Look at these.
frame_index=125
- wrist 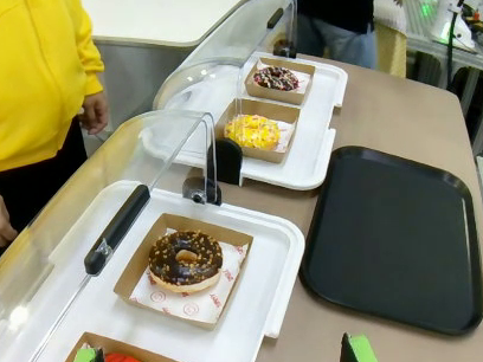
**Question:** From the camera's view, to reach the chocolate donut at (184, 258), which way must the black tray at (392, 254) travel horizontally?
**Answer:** left

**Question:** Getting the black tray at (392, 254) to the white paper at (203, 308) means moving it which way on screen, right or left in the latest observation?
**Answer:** left

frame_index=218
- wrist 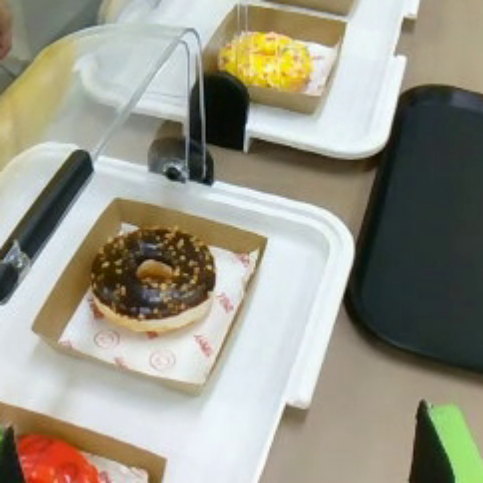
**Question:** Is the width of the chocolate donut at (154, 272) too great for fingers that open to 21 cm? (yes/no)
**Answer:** no

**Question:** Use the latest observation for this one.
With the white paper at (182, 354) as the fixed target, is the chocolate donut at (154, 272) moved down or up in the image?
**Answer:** down

